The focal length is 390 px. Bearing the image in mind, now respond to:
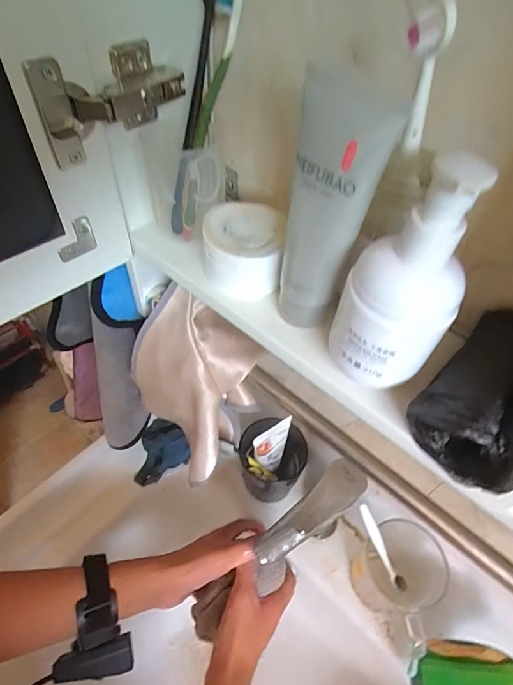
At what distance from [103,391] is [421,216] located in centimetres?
41.6

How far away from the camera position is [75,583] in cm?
36.7

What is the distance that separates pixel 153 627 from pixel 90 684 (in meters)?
0.104

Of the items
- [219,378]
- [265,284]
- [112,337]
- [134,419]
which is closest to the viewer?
[265,284]

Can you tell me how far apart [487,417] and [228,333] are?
22.9 cm

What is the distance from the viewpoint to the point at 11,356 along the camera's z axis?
145.5 cm

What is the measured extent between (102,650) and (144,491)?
0.203 meters

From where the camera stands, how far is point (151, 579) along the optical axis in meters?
0.388

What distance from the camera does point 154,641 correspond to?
0.523 metres

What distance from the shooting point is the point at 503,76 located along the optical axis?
0.204 m

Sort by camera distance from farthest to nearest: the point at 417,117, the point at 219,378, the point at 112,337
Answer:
the point at 112,337, the point at 219,378, the point at 417,117

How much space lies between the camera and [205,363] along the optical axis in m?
0.358

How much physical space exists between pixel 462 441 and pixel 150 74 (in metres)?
0.309

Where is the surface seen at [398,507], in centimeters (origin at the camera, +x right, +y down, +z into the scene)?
(17.4, 20.2, 48.0)

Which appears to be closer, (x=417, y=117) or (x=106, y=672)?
(x=417, y=117)

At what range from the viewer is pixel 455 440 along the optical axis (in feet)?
0.747

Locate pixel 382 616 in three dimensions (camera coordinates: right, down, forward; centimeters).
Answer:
(15.3, 33.3, 47.5)

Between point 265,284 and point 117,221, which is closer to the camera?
point 265,284

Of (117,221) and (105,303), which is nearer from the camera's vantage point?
(117,221)

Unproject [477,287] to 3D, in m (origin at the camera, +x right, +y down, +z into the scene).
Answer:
(0.152, -0.038, 0.270)

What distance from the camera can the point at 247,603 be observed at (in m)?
0.401

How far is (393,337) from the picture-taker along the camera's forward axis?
20.8cm

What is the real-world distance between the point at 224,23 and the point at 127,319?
0.273 m
